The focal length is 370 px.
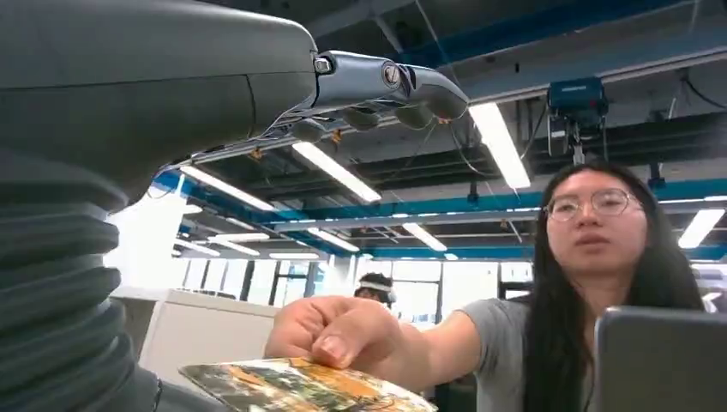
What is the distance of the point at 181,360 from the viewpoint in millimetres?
449

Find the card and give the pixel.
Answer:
(301, 389)
